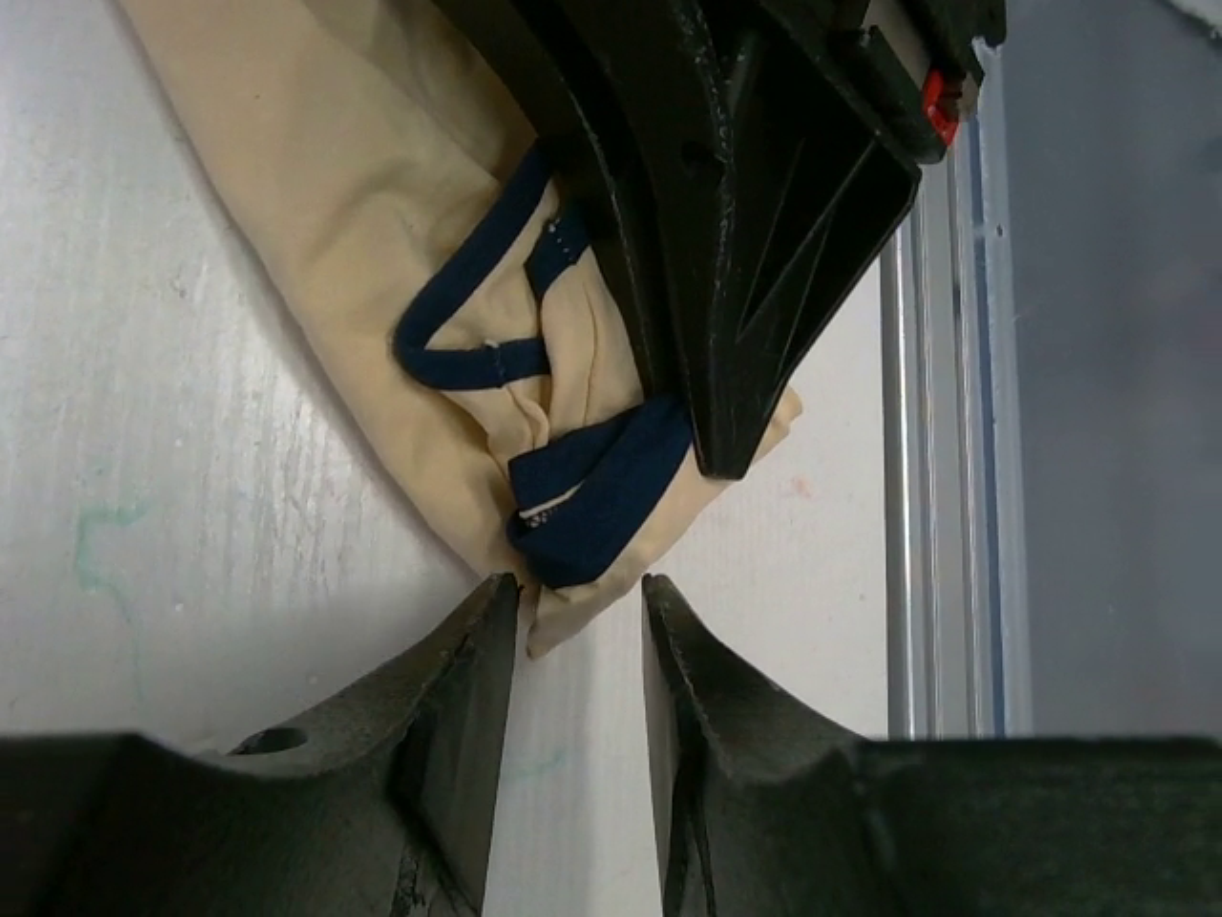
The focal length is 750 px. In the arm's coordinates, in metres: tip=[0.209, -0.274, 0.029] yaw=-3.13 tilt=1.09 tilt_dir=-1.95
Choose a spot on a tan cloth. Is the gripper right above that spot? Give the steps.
Tan cloth: pixel (358, 138)
Going straight down, the gripper lands at: (582, 587)
Error right in the image ≈ -0.045 m
Error up in the image ≈ 0.083 m
Image right, in the arm's axes = (cos(yaw), sin(yaw)) = (cos(-3.13), sin(-3.13)) = (-1.000, -0.012)
Image up, in the arm's axes = (-sin(yaw), cos(yaw)) = (0.012, -1.000)
Move = error right · image right + error up · image up = -0.045 · (-1.000, -0.012) + 0.083 · (0.012, -1.000) = (0.046, -0.082) m
Goal = tip + move = (0.209, -0.274) + (0.046, -0.082) = (0.255, -0.356) m
Length of the move = √(0.046² + (-0.082)²) = 0.094 m
Lined up (within 0.02 m)? 0.094 ≥ 0.02, so no
